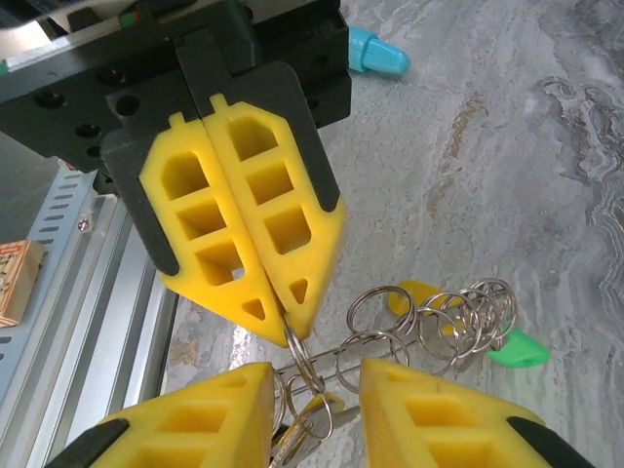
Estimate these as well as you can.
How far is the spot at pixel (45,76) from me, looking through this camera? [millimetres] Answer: Somewhere near 93 mm.
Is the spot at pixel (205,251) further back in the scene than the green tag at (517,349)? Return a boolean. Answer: False
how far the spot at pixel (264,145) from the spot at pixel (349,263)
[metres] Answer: About 0.147 m.
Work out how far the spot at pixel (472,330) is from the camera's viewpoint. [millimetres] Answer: 177 mm from the camera.
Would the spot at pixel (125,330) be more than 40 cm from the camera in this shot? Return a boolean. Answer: False
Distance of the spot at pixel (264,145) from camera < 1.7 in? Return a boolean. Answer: False
